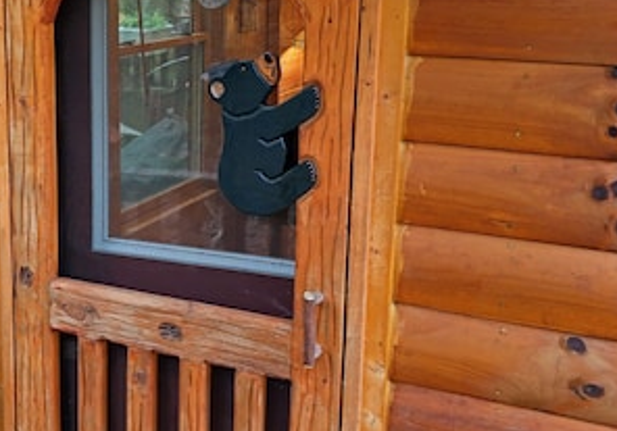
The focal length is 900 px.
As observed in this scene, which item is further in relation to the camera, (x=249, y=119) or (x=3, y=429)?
(x=3, y=429)

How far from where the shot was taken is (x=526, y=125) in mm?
1864

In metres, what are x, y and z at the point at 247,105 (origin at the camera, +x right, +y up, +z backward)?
(-0.14, 0.25, -2.03)

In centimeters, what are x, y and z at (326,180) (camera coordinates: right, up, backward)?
(4, 8, -198)

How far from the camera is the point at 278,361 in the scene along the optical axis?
2108mm

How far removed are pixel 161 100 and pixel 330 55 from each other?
0.45 m

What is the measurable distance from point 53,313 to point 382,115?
39.2 inches

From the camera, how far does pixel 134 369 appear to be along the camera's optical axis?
2.24 meters

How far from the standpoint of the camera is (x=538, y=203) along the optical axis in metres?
1.89

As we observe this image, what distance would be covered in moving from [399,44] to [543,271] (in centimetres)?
54

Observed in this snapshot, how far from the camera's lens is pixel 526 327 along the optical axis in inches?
77.0

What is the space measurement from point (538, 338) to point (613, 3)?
68 centimetres

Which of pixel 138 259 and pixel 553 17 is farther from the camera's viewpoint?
pixel 138 259

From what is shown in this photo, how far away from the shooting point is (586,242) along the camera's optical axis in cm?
188

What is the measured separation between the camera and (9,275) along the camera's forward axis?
2308 millimetres

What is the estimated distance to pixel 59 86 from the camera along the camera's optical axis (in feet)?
7.12

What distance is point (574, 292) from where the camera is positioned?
191cm

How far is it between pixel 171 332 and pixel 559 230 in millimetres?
905

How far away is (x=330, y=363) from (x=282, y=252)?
269 mm

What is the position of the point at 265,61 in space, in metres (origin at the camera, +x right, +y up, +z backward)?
(-0.10, 0.35, -2.01)
